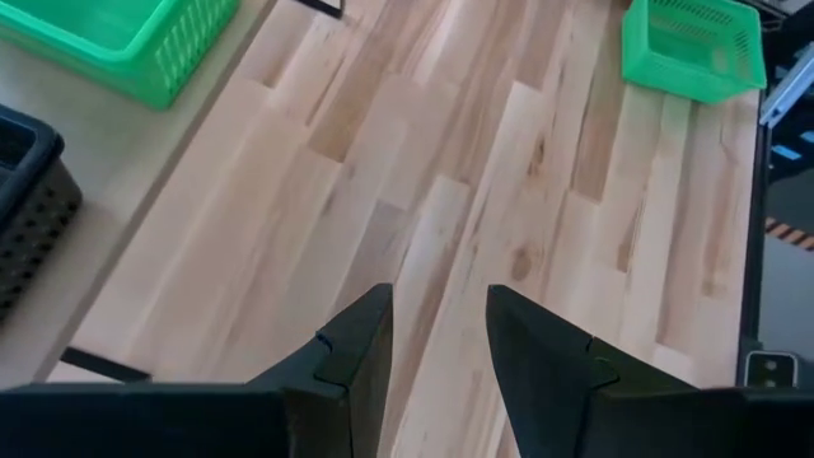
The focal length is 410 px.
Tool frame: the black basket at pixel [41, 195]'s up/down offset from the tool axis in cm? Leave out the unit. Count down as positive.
-1.4
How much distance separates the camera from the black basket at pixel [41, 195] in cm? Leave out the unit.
16.1
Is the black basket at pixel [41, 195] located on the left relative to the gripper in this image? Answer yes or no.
Yes.
